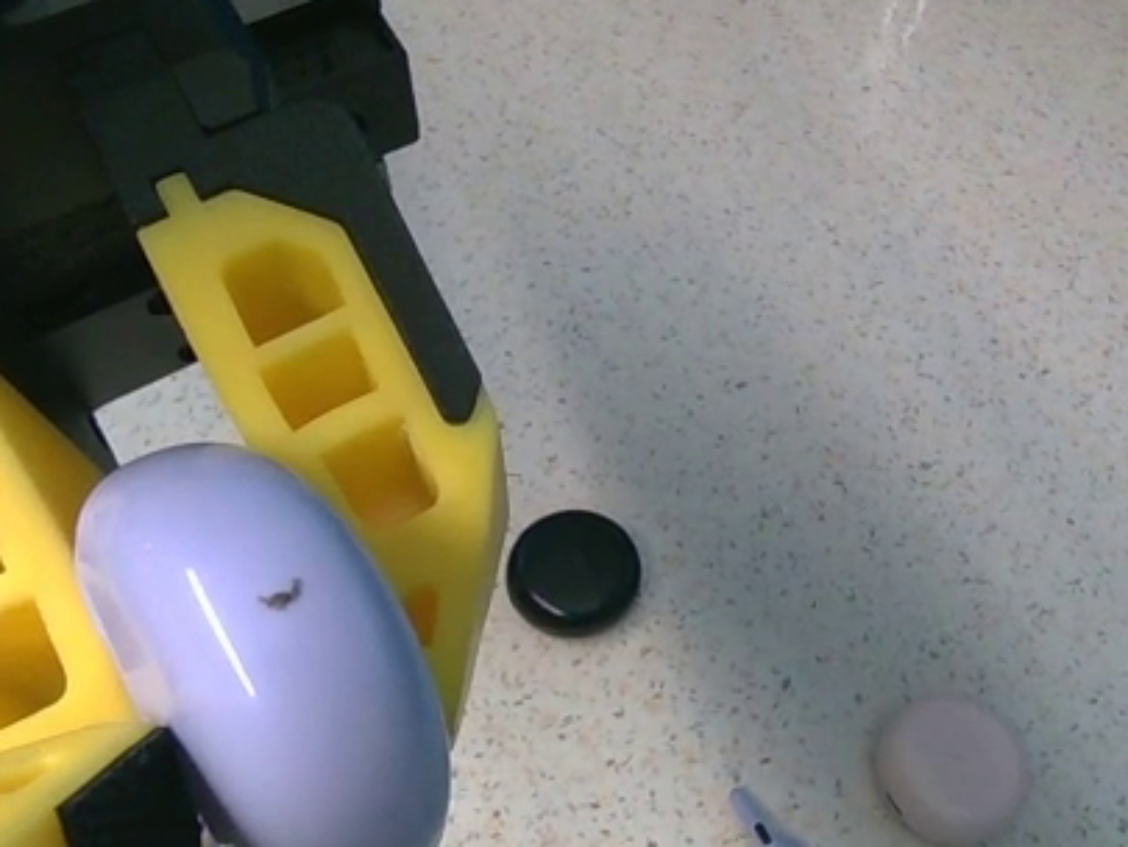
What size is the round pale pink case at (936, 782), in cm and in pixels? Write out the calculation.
Physical size: about 4.9 cm
Edge pixels: (900, 819), (1001, 718)
Size in the image = sqrt((1001 - 900)^2 + (819 - 718)^2) = 143 px
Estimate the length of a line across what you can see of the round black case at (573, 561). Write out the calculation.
Physical size: about 4.6 cm
Edge pixels: (573, 511), (573, 636)
Size in the image = 636 - 511 = 125 px
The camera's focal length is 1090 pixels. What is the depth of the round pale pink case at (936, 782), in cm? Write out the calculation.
Distance = focal length * physical size / size in the image = 1090 * 4.9 / 143 = 37.3 cm
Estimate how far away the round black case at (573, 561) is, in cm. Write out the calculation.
Distance = focal length * physical size / size in the image = 1090 * 4.6 / 125 = 40.1 cm
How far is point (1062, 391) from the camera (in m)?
0.494
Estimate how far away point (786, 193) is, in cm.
55.9
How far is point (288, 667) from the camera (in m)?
0.091
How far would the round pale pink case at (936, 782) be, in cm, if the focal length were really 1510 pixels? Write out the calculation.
Distance = focal length * physical size / size in the image = 1510 * 4.9 / 143 = 51.7 cm
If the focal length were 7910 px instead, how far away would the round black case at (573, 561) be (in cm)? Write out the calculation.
Distance = focal length * physical size / size in the image = 7910 * 4.6 / 125 = 291.1 cm
